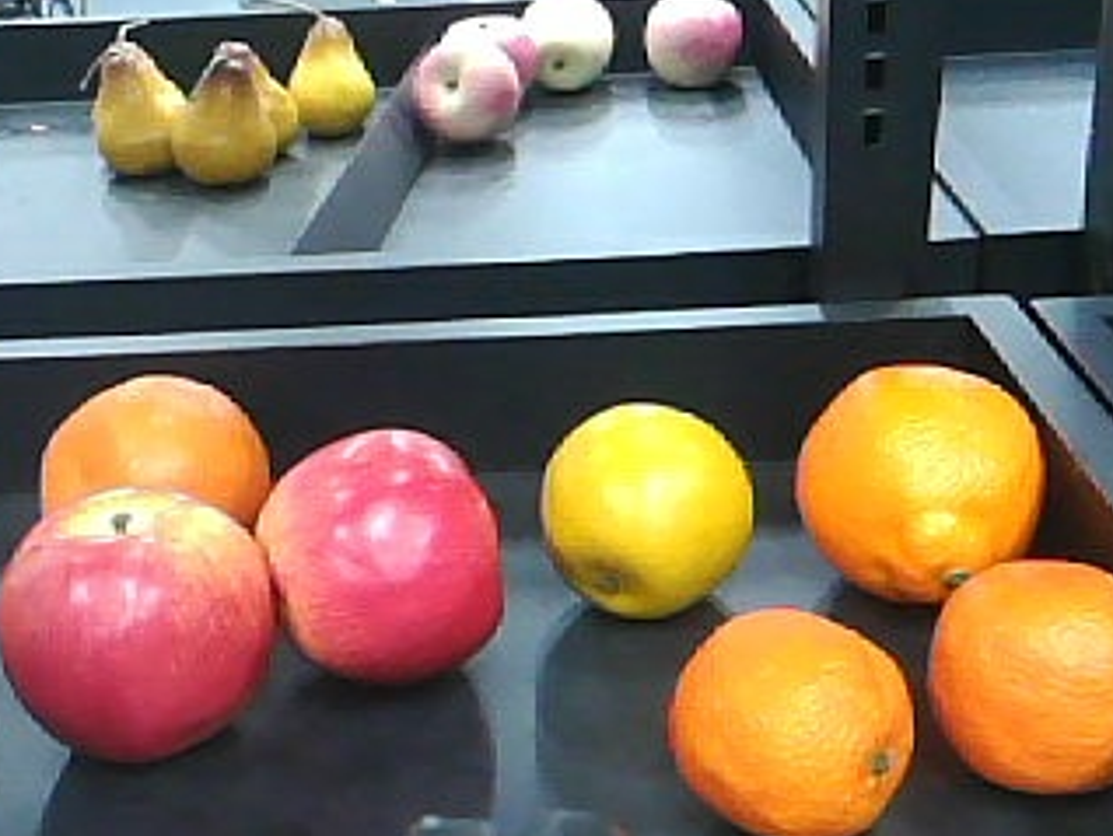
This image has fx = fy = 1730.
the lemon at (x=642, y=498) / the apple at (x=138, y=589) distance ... 7 inches
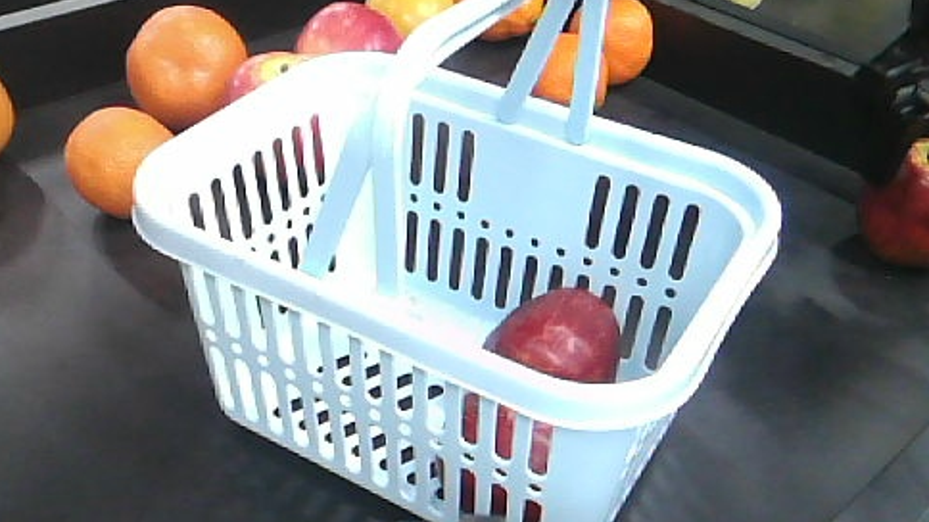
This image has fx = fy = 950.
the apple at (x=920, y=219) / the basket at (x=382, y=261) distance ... 16 inches
